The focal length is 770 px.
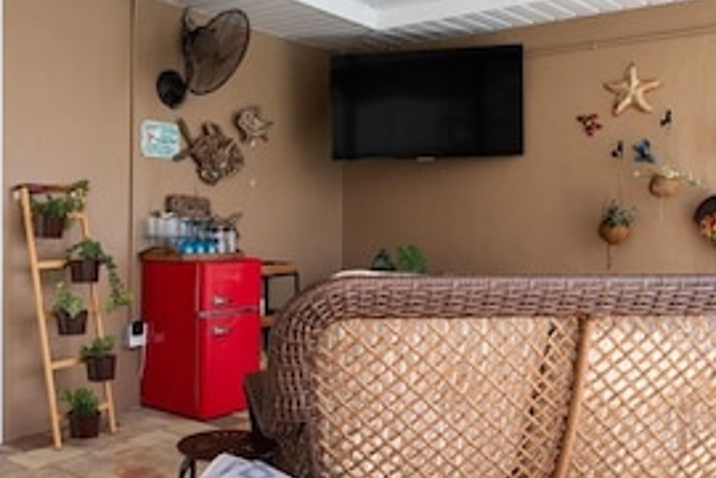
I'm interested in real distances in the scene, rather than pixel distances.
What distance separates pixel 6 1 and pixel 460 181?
10.8 ft

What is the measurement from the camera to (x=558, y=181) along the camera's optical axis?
17.3 feet

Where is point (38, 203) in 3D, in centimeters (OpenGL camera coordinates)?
(-163, 18, -369)

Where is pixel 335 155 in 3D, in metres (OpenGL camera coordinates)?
(-0.19, 0.61, -5.55)

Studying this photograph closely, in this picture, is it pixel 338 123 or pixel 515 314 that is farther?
pixel 338 123

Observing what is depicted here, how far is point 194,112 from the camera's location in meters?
4.79

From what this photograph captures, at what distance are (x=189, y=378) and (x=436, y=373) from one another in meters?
2.60

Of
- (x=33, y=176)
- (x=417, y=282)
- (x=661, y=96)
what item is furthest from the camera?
(x=661, y=96)

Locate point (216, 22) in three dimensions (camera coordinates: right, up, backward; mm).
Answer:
(-838, 1257, -4345)

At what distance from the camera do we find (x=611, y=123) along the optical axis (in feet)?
16.7

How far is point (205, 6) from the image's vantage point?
15.1ft

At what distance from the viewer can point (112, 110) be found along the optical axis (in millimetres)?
4190

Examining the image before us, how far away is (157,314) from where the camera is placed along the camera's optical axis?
4387 mm

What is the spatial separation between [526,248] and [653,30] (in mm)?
1543

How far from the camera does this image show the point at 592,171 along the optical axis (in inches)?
203

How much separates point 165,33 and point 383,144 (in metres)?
1.73

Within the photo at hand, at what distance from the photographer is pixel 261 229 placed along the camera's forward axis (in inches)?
214

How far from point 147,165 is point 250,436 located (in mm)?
2371

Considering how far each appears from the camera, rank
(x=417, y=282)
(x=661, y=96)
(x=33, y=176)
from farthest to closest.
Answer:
(x=661, y=96) → (x=33, y=176) → (x=417, y=282)

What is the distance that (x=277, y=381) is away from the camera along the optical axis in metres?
1.83

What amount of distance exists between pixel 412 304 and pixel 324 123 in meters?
4.28

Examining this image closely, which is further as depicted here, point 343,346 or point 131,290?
point 131,290

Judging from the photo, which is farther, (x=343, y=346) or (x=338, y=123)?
(x=338, y=123)
